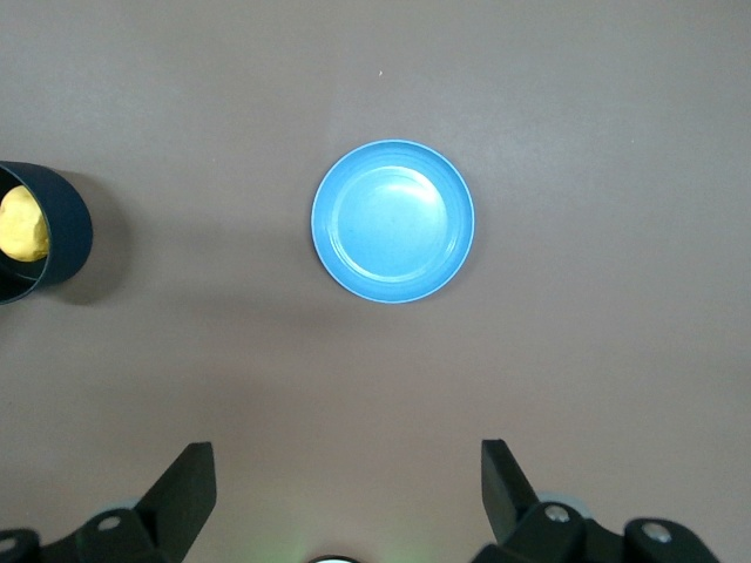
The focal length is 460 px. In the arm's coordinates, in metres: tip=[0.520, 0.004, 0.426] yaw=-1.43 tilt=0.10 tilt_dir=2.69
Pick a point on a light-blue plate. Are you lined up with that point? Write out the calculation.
Light-blue plate: at (392, 222)
Where the gripper would land: (384, 265)
Gap right in the picture ≈ 0.011 m
Gap up in the picture ≈ 0.054 m
Picture right, in the arm's axes = (cos(yaw), sin(yaw)) = (cos(-1.43), sin(-1.43)) = (0.140, -0.990)
Picture up, in the arm's axes = (-sin(yaw), cos(yaw)) = (0.990, 0.140)
Move = gap right × picture right + gap up × picture up = 0.011 × (0.140, -0.990) + 0.054 × (0.990, 0.140) = (0.055, -0.003) m
Goal = tip + move = (0.520, 0.004) + (0.055, -0.003) = (0.575, 0.001) m
Distance to move = √(0.055² + (-0.003)²) = 0.055 m
Lined up (within 0.02 m)? 0.055 ≥ 0.02, so no
